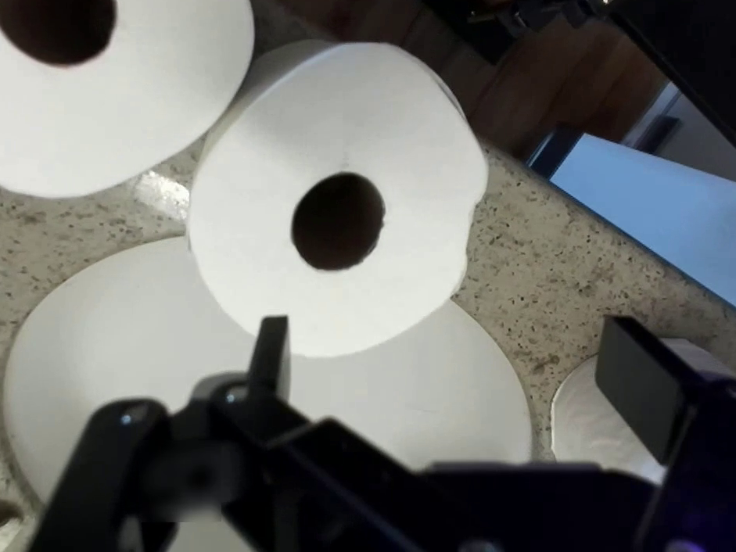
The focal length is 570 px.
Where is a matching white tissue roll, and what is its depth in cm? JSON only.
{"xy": [346, 154], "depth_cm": 23.0}
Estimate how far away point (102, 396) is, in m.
0.45
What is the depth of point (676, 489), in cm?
8.0
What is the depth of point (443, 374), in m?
0.45
